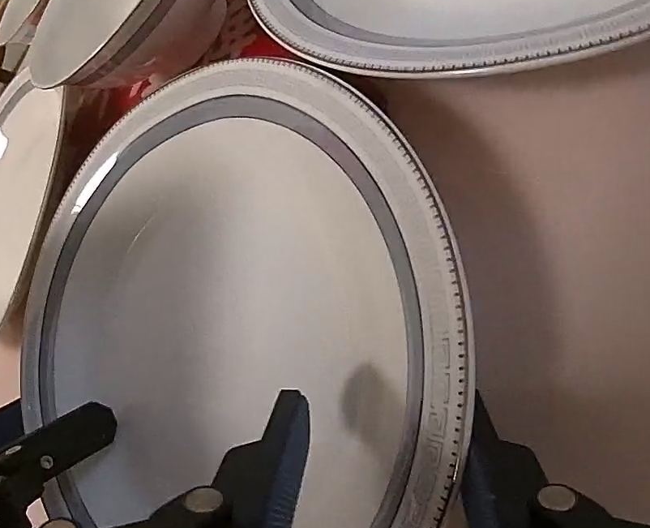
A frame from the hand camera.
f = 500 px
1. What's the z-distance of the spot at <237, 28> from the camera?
20.3 centimeters
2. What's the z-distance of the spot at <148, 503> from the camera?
16.6 centimeters
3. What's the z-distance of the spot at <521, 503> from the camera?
7.4 centimeters
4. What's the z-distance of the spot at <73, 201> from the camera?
19.5 centimeters
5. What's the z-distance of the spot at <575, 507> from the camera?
6.8 centimeters
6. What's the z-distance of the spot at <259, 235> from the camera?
15.7 centimeters
